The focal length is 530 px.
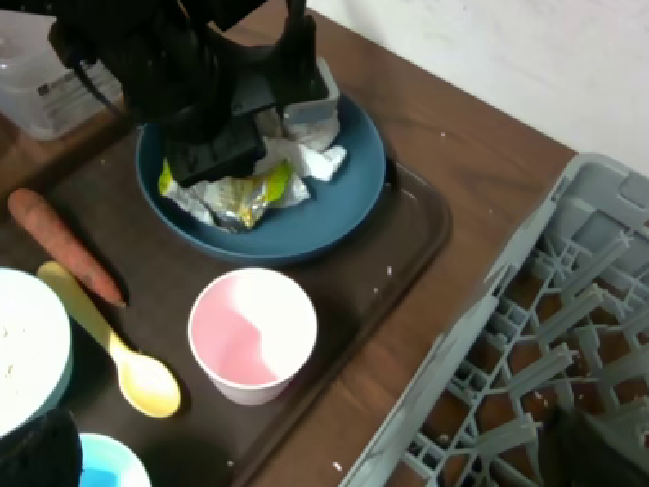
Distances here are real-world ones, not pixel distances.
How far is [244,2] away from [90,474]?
11.24 inches

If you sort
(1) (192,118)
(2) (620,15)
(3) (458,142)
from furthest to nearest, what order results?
(3) (458,142)
(2) (620,15)
(1) (192,118)

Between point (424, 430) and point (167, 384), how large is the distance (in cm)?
18.3

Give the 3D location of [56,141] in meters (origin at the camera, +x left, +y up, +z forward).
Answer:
(0.243, 0.093, 0.471)

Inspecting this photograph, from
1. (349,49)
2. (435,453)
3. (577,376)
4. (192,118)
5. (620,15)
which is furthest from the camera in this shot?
(349,49)

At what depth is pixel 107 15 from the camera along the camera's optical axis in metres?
0.250

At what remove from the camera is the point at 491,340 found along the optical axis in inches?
16.10

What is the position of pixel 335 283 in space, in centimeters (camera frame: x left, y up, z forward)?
(-0.9, -3.3, 43.1)

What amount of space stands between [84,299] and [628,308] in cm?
42.5

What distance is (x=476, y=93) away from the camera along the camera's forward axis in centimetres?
56.6

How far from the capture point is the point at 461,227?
476 millimetres

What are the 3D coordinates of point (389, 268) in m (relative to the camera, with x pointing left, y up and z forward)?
(-0.054, -0.021, 0.444)

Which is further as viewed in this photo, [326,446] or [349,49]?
[349,49]

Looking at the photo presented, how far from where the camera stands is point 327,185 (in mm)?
472

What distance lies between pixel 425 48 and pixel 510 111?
0.110 m

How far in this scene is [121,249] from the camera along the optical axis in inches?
16.63

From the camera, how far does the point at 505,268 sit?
34.4cm

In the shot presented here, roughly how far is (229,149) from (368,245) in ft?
0.510

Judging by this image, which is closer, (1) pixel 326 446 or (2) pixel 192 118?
(2) pixel 192 118

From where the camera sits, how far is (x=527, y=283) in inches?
17.57

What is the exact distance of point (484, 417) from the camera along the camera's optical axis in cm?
38.1

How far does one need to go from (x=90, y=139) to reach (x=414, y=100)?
319mm

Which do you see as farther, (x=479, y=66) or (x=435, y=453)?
(x=479, y=66)
